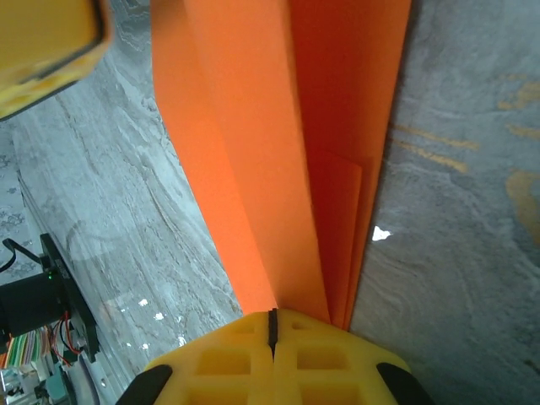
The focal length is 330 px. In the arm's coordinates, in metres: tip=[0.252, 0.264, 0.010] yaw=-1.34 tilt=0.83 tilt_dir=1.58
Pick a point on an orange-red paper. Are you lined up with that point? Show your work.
Orange-red paper: at (274, 89)
Where the gripper would land, going straight down: (284, 322)
Offset right in the image ≈ 0.004 m
Offset up in the image ≈ 0.064 m
Image right, in the arm's axes = (cos(yaw), sin(yaw)) = (cos(-1.34), sin(-1.34)) = (0.229, -0.973)
Image up, in the arm's axes = (-sin(yaw), cos(yaw)) = (0.973, 0.229)
Move = offset right × image right + offset up × image up = 0.004 × (0.229, -0.973) + 0.064 × (0.973, 0.229) = (0.063, 0.011) m
New position = tip + move = (0.252, 0.264) + (0.063, 0.011) = (0.315, 0.275) m
Length of the move = √(0.063² + 0.011²) = 0.064 m
Lined up (within 0.02 m)? 0.064 ≥ 0.02, so no
